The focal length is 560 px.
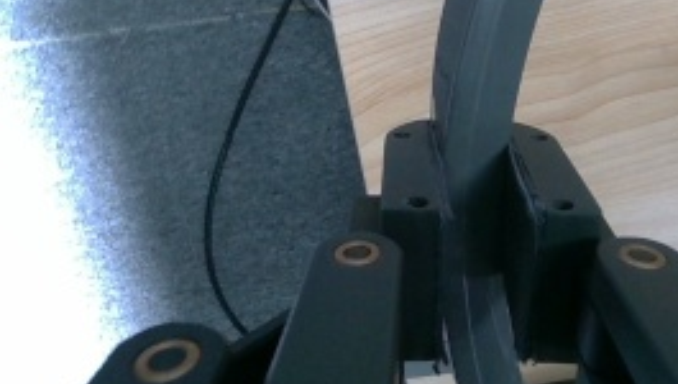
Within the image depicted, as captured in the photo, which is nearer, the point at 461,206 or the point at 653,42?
the point at 461,206

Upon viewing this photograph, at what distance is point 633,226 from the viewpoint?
0.322 m

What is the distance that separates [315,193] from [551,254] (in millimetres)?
897

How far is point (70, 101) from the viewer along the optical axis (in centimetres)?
93.9

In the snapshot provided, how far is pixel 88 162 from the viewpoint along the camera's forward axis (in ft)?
3.170

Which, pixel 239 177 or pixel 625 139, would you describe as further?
pixel 239 177

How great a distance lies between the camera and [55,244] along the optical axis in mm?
1007

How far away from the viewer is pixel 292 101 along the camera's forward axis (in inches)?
36.61

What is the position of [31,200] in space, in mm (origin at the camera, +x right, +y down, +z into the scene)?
(-496, 11, 986)

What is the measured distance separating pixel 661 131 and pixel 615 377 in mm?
289

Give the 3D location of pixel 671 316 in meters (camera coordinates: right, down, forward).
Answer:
(0.038, 0.014, 0.059)

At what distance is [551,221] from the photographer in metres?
0.075

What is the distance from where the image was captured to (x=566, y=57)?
0.296 m

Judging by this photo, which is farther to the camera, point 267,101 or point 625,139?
point 267,101

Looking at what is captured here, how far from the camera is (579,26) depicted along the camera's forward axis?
29.1cm

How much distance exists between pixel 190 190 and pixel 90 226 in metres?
0.176

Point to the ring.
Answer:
[489,72]

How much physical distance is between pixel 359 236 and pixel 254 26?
0.875 metres
